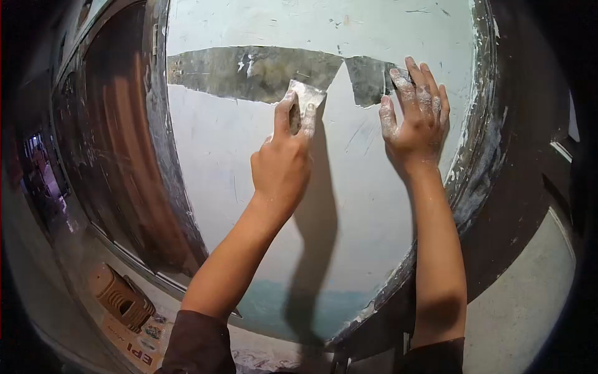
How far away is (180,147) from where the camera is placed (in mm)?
379

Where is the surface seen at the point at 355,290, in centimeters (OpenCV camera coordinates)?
(20.0, 31.3, 51.8)

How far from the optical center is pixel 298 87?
26.0 centimetres

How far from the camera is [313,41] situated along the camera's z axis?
0.22m

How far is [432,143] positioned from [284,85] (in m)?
0.24

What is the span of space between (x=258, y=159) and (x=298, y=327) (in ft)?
3.25

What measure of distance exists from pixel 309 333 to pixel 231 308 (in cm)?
90.7

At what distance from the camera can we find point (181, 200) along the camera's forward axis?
48.6 centimetres

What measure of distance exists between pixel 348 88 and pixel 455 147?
217 millimetres

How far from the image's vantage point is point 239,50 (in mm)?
242

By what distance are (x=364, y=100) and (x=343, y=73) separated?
0.168 feet

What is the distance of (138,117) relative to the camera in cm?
69.4

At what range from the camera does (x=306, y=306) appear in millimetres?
645

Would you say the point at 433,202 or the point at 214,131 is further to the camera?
the point at 214,131

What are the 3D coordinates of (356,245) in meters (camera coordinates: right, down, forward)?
(0.149, 0.127, 0.412)

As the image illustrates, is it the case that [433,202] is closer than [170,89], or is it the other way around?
[433,202]

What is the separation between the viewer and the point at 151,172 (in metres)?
0.87

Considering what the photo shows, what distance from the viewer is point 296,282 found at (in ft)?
1.83

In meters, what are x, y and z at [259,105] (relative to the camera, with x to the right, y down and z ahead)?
(-0.054, -0.141, 0.294)

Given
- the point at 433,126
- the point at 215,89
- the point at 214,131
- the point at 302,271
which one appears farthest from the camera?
the point at 302,271

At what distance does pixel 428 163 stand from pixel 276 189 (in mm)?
222

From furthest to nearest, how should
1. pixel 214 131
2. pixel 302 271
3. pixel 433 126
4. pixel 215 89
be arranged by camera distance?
pixel 302 271
pixel 214 131
pixel 215 89
pixel 433 126
